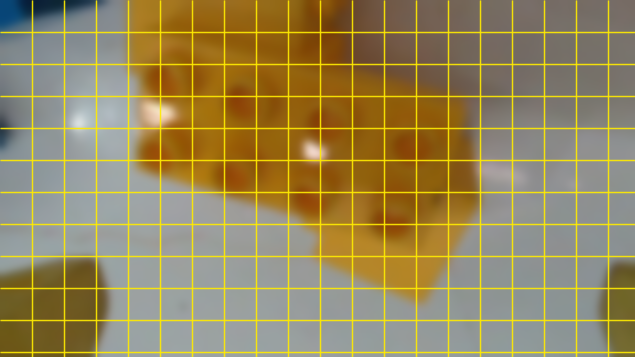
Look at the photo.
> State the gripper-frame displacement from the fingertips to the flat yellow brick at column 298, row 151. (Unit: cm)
1.1 left, 2.0 up and 1.5 forward
